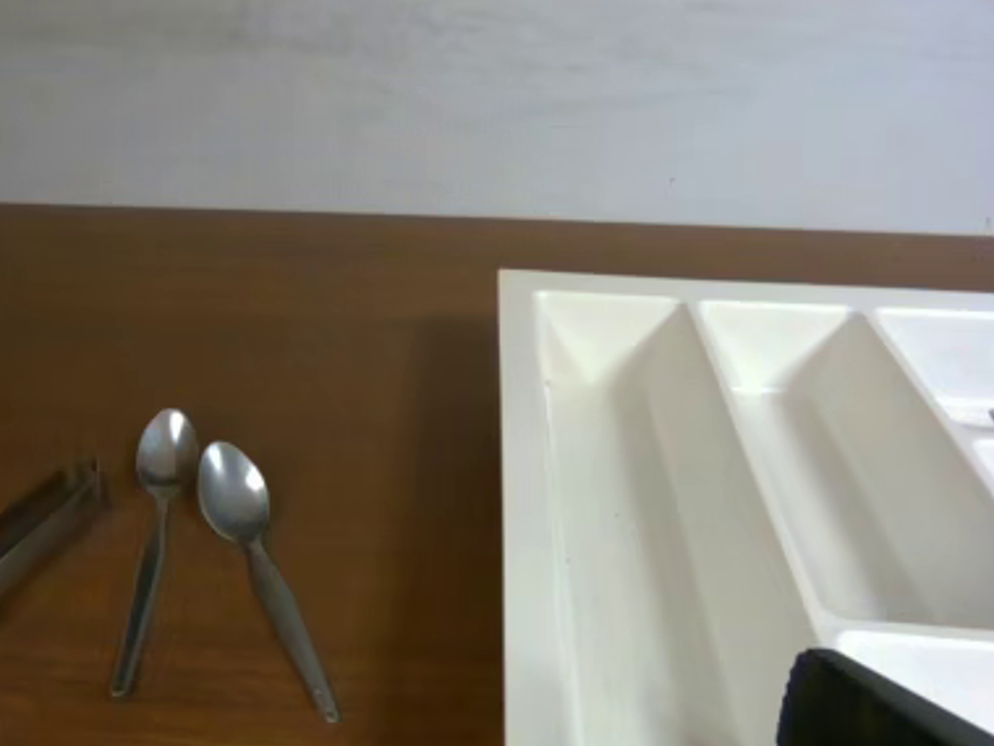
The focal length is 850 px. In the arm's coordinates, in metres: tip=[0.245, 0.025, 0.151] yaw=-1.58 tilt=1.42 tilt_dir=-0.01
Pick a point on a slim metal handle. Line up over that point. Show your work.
Slim metal handle: pixel (275, 598)
Spot straight below the gripper: below the picture
Gap right in the picture ≈ -0.042 m
Gap up in the picture ≈ 0.164 m
Picture right, in the arm's axes = (cos(yaw), sin(yaw)) = (cos(-1.58), sin(-1.58)) = (-0.009, -1.000)
Picture up, in the arm's axes = (-sin(yaw), cos(yaw)) = (1.000, -0.009)
Move = gap right × picture right + gap up × picture up = -0.042 × (-0.009, -1.000) + 0.164 × (1.000, -0.009) = (0.164, 0.041) m
Goal = tip + move = (0.245, 0.025) + (0.164, 0.041) = (0.409, 0.066) m
Distance to move = √(0.164² + 0.041²) = 0.169 m
Lined up to begin with (within 0.02 m)? 0.169 ≥ 0.02, so no
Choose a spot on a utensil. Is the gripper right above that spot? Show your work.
Utensil: pixel (166, 454)
Spot straight below the gripper: below the picture
Gap right in the picture ≈ -0.098 m
Gap up in the picture ≈ 0.237 m
Picture right, in the arm's axes = (cos(yaw), sin(yaw)) = (cos(-1.58), sin(-1.58)) = (-0.009, -1.000)
Picture up, in the arm's axes = (-sin(yaw), cos(yaw)) = (1.000, -0.009)
Move = gap right × picture right + gap up × picture up = -0.098 × (-0.009, -1.000) + 0.237 × (1.000, -0.009) = (0.238, 0.096) m
Goal = tip + move = (0.245, 0.025) + (0.238, 0.096) = (0.483, 0.121) m
Distance to move = √(0.238² + 0.096²) = 0.257 m
Lined up (within 0.02 m)? 0.257 ≥ 0.02, so no
